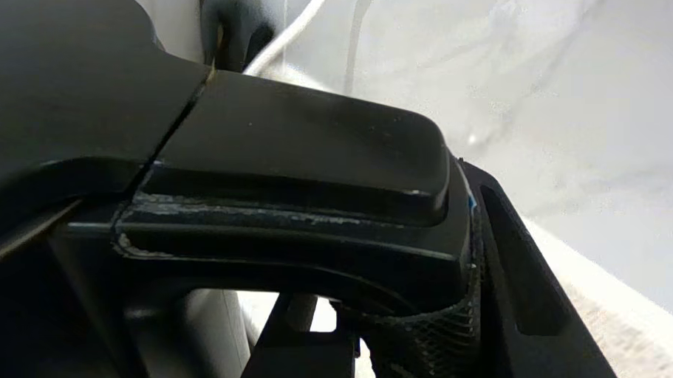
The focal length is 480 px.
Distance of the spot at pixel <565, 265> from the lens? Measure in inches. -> 9.9
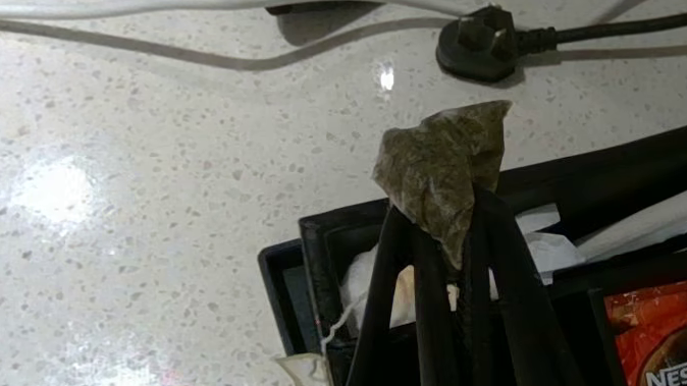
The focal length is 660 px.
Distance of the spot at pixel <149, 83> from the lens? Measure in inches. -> 12.1
